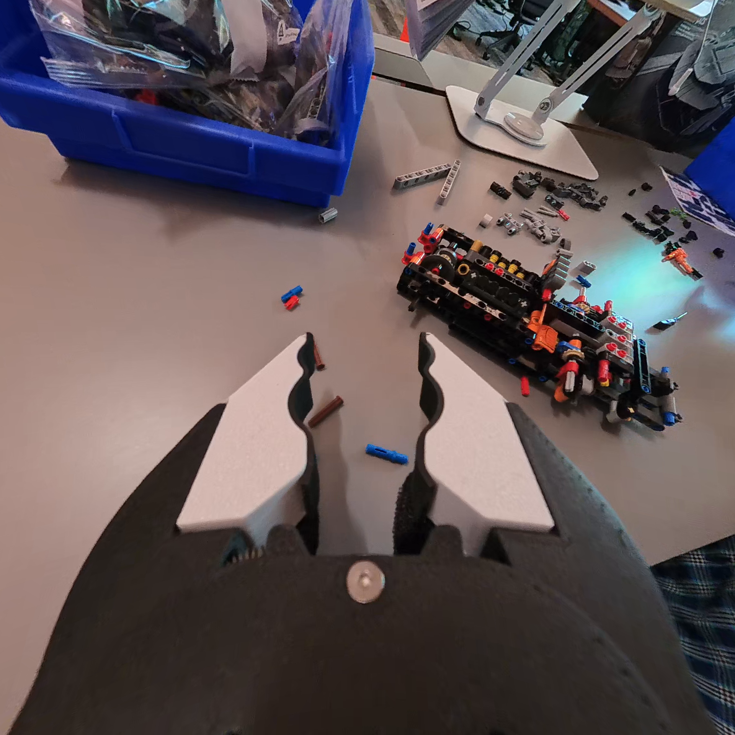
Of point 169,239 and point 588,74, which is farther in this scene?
point 588,74

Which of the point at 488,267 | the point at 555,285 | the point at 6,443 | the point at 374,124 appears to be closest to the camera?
the point at 6,443

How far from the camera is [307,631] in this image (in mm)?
44

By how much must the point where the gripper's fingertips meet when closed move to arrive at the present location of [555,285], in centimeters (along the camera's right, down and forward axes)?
(12.1, -3.8, 4.8)

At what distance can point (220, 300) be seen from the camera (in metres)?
0.196

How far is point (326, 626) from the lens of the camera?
0.044 m

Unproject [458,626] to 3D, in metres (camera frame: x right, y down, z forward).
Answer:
(0.013, 0.037, 0.044)

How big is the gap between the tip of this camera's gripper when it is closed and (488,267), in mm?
127

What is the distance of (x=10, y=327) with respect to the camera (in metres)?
0.158

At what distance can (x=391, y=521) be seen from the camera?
16.0cm

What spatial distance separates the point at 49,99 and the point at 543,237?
0.396 m

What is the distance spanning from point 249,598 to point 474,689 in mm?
33

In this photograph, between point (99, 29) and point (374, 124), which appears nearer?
point (99, 29)

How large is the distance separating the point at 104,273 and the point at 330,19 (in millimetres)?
221

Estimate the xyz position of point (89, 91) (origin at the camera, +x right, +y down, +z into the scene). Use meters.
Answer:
(-0.161, -0.160, 0.178)

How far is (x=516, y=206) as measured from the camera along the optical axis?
1.153 feet

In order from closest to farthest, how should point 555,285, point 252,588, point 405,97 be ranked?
point 252,588 < point 555,285 < point 405,97

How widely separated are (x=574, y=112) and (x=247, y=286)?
2.390ft

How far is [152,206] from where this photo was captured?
0.218 meters

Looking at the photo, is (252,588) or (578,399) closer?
(252,588)

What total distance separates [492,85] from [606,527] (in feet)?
1.736

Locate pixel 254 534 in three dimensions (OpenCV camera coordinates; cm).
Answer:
(-2.3, 3.5, 6.4)

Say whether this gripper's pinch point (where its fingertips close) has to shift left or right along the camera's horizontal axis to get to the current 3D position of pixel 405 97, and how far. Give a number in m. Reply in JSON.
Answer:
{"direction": "right", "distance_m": 0.052}

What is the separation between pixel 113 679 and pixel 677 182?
0.830m

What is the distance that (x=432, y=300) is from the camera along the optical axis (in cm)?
23.0

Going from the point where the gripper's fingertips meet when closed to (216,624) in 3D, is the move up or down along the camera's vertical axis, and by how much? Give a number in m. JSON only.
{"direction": "down", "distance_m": 0.053}

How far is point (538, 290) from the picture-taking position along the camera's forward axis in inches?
8.69
